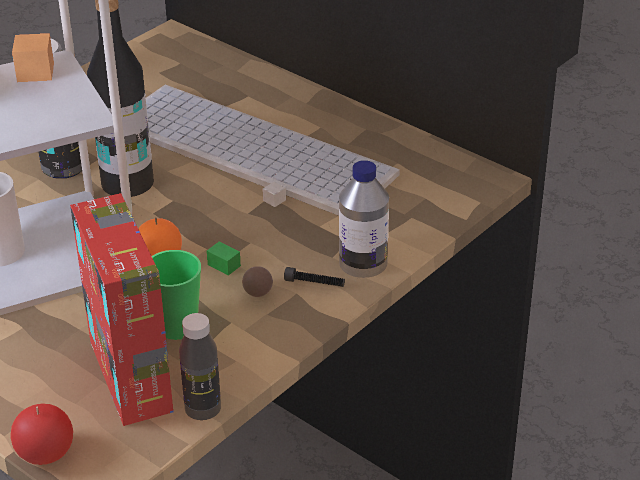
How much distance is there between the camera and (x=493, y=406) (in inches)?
90.82

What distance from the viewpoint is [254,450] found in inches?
104.68

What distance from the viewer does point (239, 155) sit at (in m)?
2.024

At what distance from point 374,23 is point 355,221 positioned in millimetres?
420

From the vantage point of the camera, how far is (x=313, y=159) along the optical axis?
6.604ft

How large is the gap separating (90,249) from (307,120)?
67.2 cm

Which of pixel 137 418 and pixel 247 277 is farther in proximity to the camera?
pixel 247 277

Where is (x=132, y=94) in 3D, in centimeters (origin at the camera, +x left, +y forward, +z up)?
(25.5, 187.7, 19.8)

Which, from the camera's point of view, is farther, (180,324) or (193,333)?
(180,324)

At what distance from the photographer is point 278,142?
2.049 meters

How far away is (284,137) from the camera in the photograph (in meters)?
2.062

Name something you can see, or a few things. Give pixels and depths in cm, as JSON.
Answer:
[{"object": "bolt", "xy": [312, 277], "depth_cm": 180.5}]

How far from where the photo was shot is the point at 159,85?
2212 mm

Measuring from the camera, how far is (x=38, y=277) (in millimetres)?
1814

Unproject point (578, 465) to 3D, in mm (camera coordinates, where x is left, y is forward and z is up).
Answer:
(-491, 2621, -428)

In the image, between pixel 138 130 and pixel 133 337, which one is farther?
pixel 138 130

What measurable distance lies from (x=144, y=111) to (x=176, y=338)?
36.1cm

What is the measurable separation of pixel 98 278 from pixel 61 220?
0.423 meters
